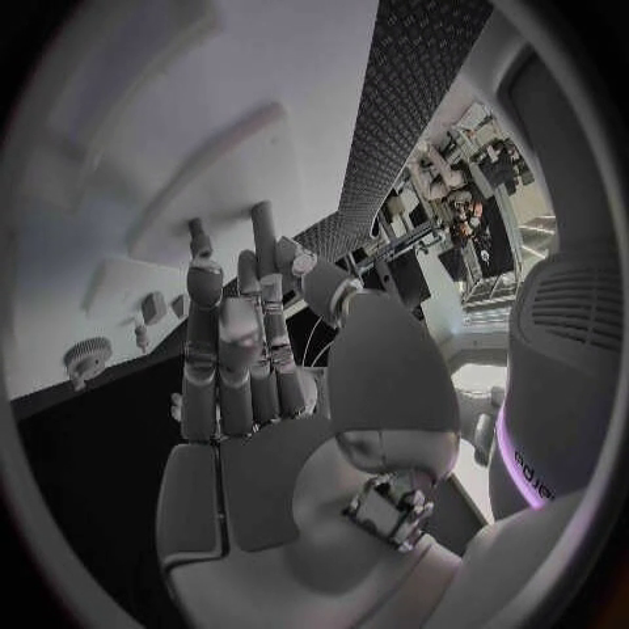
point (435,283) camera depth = 291 centimeters
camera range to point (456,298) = 280 centimeters
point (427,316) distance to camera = 314 centimeters
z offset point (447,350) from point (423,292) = 188 centimeters
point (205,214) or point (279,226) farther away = point (279,226)
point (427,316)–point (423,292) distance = 265 centimeters
